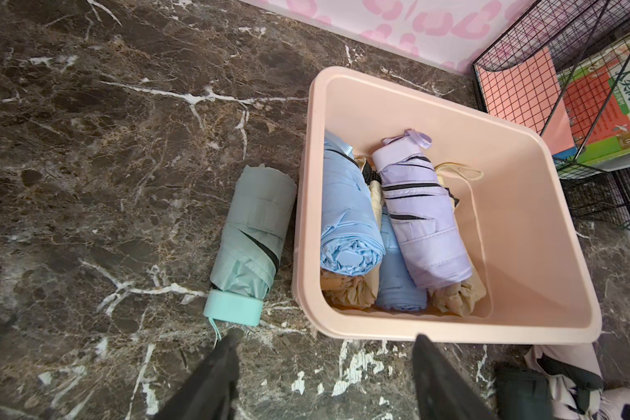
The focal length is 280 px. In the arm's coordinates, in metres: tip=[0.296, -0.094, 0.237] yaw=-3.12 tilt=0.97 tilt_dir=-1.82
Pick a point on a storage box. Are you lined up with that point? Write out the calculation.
Storage box: pixel (538, 305)
Going straight down, the gripper lands at: (243, 338)
Error right in the picture ≈ 0.292 m
Error up in the picture ≈ 0.030 m
Picture right, in the arm's axes = (cos(yaw), sin(yaw)) = (cos(-3.12), sin(-3.12)) = (-1.000, -0.022)
Picture up, in the arm's axes = (-sin(yaw), cos(yaw)) = (0.022, -1.000)
Move = error right × picture right + error up × picture up = 0.292 × (-1.000, -0.022) + 0.030 × (0.022, -1.000) = (-0.291, -0.036) m
New position = tip + move = (0.296, -0.094) + (-0.291, -0.036) = (0.005, -0.130) m
Length of the move = √((-0.291)² + (-0.036)²) = 0.293 m
Lined up (within 0.02 m)? 0.293 ≥ 0.02, so no
